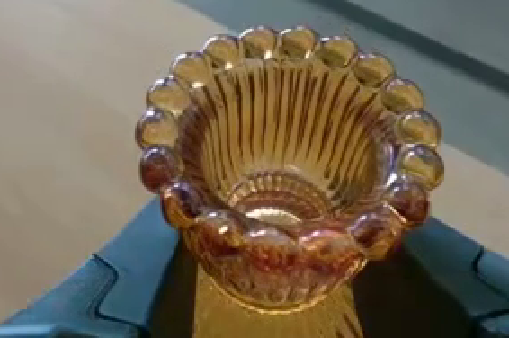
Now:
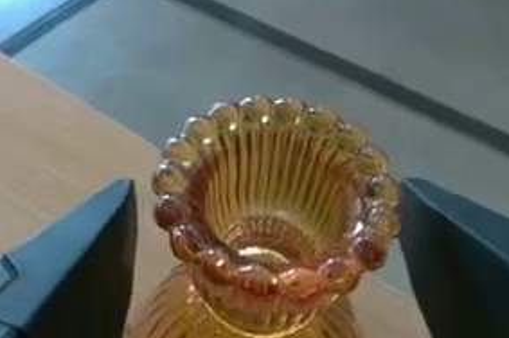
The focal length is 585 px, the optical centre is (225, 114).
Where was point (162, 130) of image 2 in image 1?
hidden
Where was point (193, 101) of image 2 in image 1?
hidden
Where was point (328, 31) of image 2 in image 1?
out of view
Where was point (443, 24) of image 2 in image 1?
out of view
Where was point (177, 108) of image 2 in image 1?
hidden
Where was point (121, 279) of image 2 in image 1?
on the gripper
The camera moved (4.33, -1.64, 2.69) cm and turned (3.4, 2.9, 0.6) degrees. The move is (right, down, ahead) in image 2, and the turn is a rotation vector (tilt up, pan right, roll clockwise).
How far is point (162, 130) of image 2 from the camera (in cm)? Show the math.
In image 1: hidden, so can't triangulate
Depth ≈ 155.4 cm
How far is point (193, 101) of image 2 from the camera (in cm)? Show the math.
In image 1: hidden, so can't triangulate
Depth ≈ 163.4 cm
